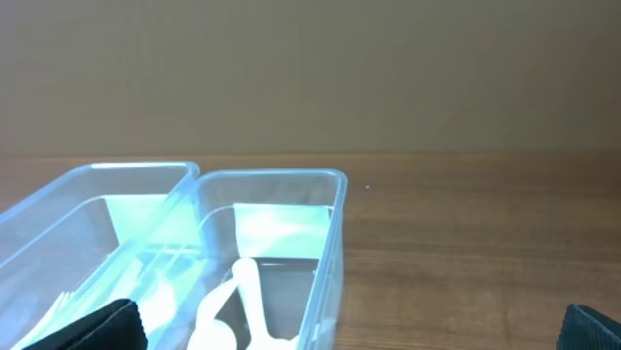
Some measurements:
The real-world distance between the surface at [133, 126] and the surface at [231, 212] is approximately 14.5 inches.
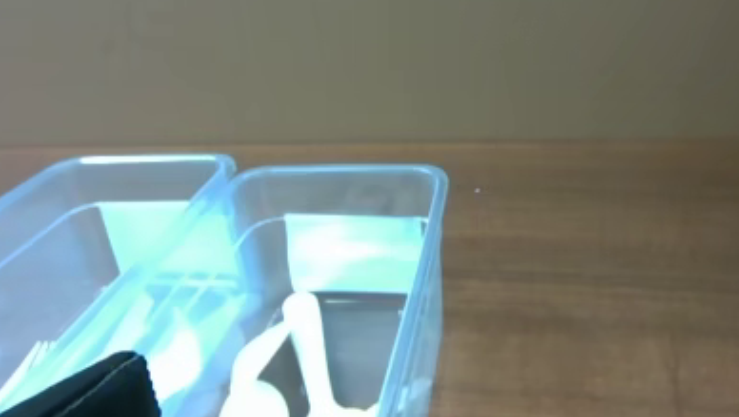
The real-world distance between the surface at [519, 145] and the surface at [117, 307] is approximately 15.9 inches.
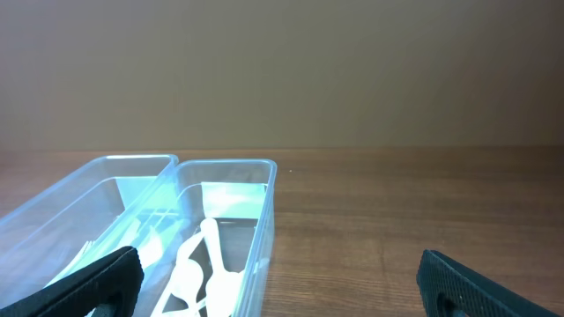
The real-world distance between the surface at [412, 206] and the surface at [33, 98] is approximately 32.2 inches.
